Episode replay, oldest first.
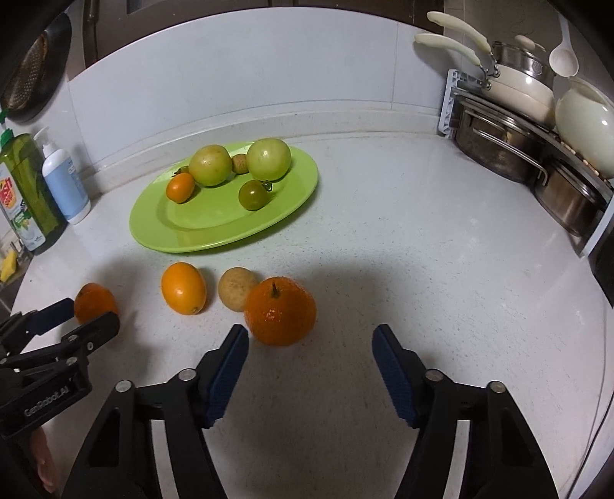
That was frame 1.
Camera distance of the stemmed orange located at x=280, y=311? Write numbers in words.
twelve centimetres
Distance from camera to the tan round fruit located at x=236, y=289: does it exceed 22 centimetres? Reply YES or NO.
NO
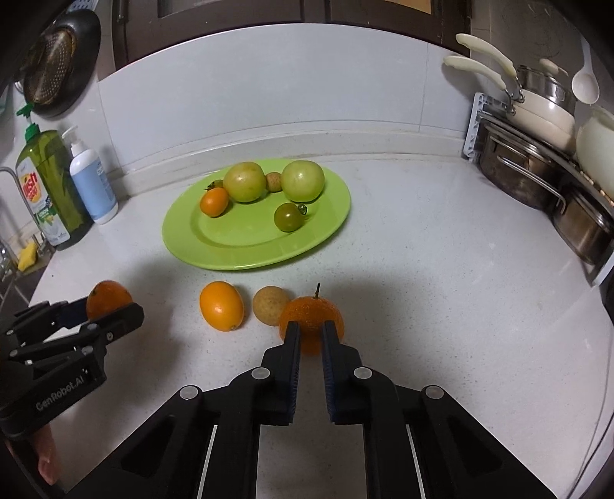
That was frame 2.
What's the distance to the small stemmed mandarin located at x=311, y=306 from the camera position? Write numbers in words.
thirteen centimetres
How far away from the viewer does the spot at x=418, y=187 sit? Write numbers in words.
thirty-one centimetres
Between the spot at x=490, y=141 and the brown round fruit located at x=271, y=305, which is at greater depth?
the spot at x=490, y=141
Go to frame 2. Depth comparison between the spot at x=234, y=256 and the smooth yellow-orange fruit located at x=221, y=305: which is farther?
the spot at x=234, y=256
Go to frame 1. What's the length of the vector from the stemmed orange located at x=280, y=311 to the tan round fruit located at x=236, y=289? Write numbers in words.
four centimetres
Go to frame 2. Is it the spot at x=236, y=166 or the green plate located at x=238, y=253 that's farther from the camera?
the spot at x=236, y=166
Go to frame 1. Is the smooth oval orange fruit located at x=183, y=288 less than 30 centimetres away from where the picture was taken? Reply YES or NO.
YES
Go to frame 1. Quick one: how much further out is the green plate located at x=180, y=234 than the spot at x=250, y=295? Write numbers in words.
six centimetres
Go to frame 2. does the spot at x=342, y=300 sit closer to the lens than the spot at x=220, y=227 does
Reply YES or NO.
YES
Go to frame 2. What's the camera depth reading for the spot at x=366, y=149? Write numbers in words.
thirty-nine centimetres
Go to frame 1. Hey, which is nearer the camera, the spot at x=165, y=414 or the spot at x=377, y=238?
the spot at x=165, y=414
